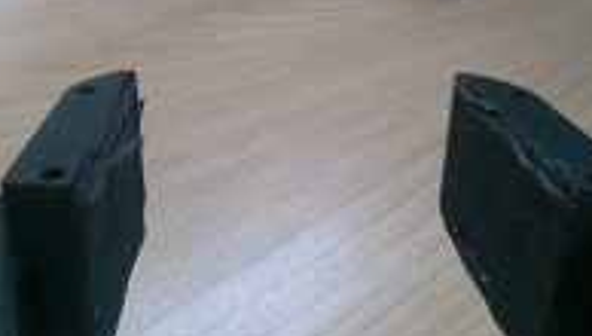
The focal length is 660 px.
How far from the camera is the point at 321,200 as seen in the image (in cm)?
23.2

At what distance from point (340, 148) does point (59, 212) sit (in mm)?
182

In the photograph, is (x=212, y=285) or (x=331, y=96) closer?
(x=212, y=285)

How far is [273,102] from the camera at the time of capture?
0.841 ft

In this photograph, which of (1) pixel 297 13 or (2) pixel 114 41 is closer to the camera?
(2) pixel 114 41

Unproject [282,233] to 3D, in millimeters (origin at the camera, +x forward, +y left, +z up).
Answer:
(218, 5, -21)

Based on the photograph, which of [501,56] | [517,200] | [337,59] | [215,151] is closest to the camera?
[517,200]

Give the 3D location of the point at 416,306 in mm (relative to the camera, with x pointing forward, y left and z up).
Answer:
(215, -38, -44)

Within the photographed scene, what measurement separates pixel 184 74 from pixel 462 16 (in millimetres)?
157

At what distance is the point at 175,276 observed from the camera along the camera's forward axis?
0.647ft

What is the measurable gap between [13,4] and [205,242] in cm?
12.8

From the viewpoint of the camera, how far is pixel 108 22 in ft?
0.85

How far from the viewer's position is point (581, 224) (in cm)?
7.8

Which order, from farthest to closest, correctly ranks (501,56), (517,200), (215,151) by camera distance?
(501,56) → (215,151) → (517,200)

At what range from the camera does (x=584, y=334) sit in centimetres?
8.4

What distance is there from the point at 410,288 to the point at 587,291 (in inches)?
5.48

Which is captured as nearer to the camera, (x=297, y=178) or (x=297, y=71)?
(x=297, y=178)

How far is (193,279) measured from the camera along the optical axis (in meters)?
0.20

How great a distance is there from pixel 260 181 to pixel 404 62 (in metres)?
0.10

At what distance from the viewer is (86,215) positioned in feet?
0.25

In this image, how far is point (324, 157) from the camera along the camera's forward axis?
24.6cm

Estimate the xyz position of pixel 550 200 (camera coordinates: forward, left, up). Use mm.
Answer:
(80, -30, -4)
